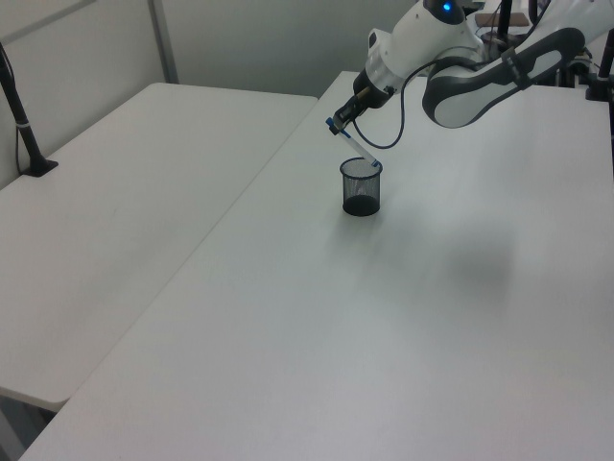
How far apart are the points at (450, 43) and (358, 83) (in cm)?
18.9
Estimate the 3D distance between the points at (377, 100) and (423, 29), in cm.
17.8
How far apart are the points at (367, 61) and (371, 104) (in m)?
0.08
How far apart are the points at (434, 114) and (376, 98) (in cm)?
14.8
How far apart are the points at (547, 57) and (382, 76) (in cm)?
27.8
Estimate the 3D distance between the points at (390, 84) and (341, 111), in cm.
12.1
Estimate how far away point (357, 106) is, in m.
1.11
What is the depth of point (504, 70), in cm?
89.7
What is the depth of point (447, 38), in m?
0.95
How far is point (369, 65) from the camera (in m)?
1.05
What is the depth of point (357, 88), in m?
1.10
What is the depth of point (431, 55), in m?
0.98
